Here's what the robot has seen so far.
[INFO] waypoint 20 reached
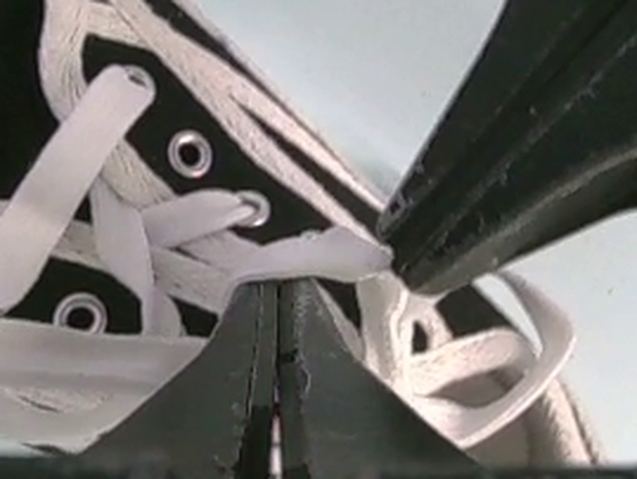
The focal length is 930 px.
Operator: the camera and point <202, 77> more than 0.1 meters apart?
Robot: yep
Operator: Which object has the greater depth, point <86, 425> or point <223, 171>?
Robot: point <223, 171>
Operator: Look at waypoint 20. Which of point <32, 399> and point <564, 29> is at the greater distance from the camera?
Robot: point <32, 399>
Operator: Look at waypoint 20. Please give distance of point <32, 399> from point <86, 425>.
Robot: 0.009 meters
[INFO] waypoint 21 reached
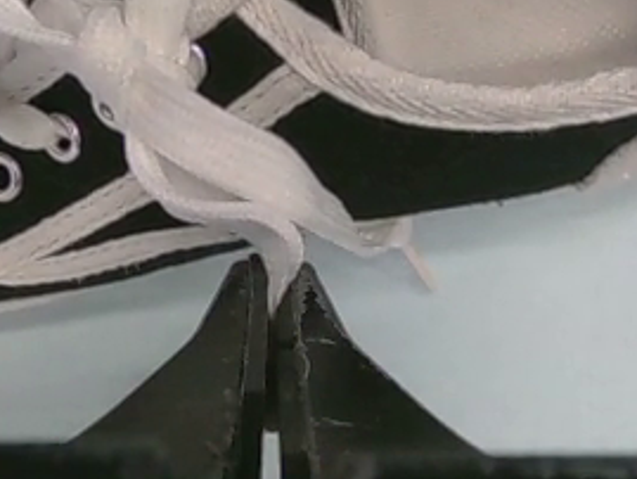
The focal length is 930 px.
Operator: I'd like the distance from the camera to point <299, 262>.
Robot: 0.141 meters
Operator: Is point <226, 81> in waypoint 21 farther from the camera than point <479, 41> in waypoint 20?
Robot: nope
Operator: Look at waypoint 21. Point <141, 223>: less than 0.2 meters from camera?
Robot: yep
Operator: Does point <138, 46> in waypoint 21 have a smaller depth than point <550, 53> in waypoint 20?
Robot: nope
